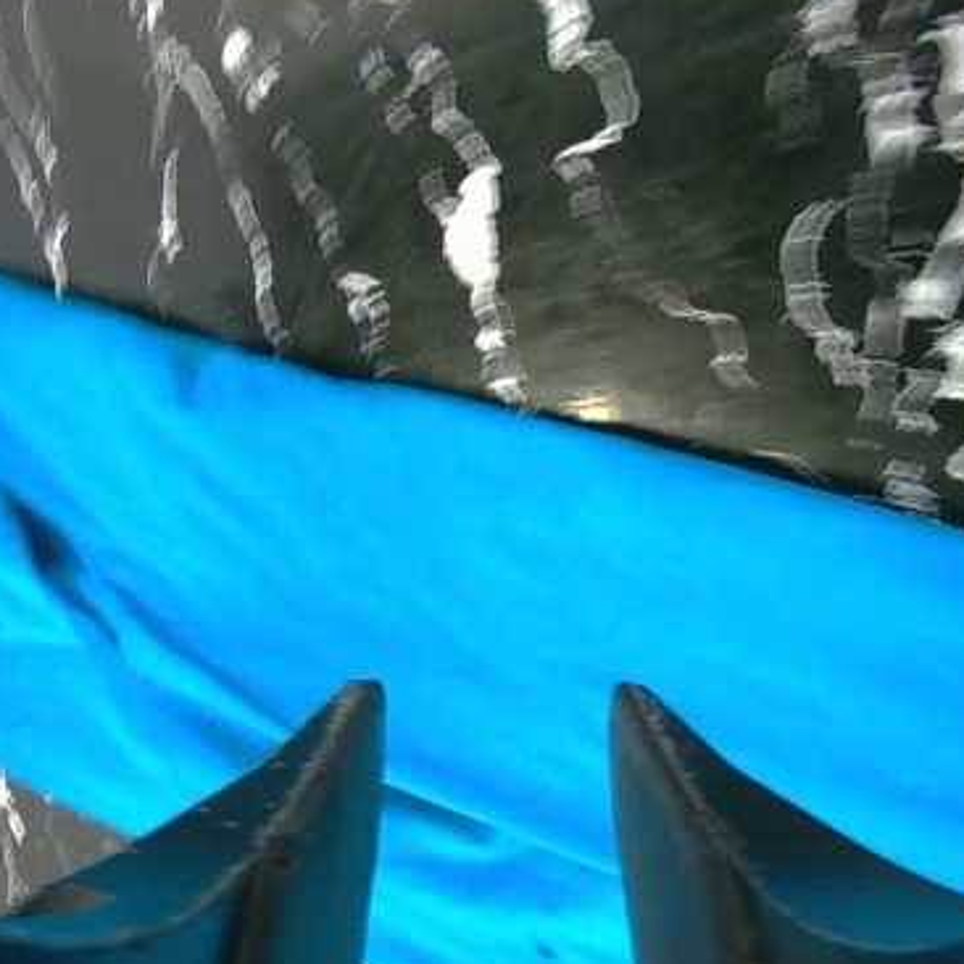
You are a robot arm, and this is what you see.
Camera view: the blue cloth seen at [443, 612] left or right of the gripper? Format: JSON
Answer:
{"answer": "left"}
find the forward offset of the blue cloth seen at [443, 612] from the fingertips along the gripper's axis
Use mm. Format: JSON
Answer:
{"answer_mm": 96}
